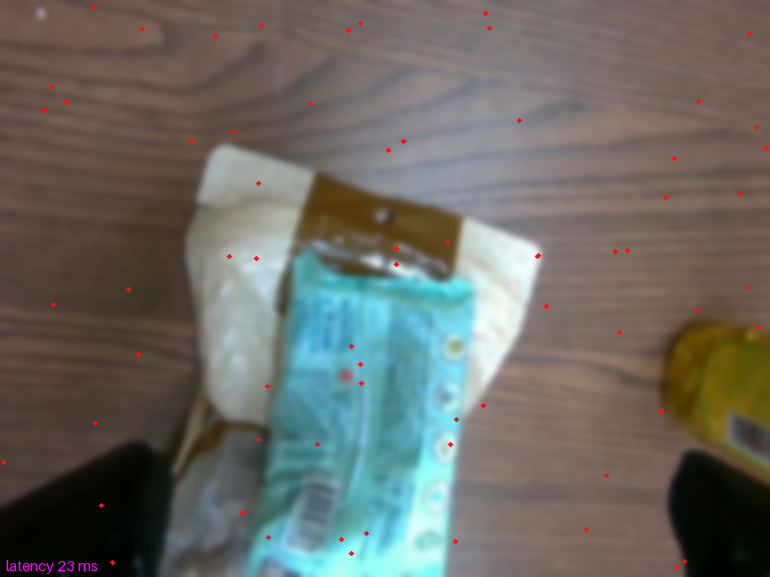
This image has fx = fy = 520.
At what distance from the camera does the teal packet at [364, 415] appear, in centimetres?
20.1 centimetres.
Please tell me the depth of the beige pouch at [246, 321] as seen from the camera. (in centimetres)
20.6 centimetres.
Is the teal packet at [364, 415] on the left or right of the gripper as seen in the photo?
Left.
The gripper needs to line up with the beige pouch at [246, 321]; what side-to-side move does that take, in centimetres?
Left by 6.6 centimetres.
